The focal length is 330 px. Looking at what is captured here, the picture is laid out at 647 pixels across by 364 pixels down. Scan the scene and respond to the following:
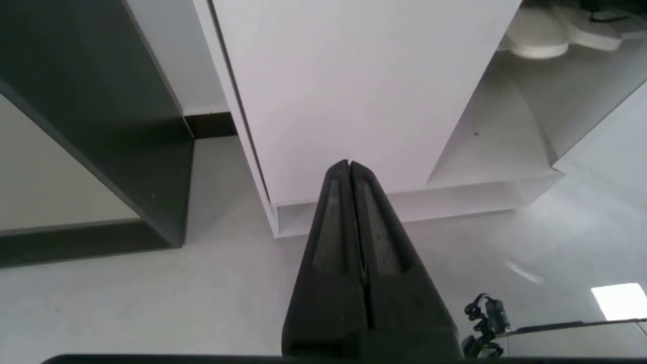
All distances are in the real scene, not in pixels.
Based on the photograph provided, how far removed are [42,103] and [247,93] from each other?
220mm

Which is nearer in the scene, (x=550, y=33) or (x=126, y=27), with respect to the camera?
(x=550, y=33)

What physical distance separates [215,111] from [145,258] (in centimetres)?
36.4

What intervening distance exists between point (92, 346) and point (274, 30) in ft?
2.172

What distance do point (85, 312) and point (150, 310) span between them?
0.125 metres

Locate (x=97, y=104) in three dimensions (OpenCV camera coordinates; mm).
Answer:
(-306, -114, 444)

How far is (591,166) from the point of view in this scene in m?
0.557

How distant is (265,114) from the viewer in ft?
1.243

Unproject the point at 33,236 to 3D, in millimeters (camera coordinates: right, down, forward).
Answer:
(-587, 96, 664)

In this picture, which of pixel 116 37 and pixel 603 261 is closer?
pixel 116 37

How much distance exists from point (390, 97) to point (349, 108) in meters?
0.050

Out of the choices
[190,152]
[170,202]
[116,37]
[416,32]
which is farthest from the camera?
[190,152]

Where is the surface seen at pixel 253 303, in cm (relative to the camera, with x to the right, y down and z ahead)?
(-13.8, 22.8, 65.4)

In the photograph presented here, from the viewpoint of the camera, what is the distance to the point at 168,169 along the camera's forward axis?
0.667 meters

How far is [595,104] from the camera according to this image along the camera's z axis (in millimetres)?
514

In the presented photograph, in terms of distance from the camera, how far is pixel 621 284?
0.672 meters

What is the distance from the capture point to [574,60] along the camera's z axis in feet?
1.801

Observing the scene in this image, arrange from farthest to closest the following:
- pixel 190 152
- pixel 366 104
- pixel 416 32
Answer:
pixel 190 152, pixel 366 104, pixel 416 32

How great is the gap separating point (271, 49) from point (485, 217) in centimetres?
63.6

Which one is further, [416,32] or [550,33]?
[550,33]

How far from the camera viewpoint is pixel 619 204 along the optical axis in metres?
0.760

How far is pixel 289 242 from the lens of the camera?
2.356ft

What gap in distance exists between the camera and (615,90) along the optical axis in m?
0.480
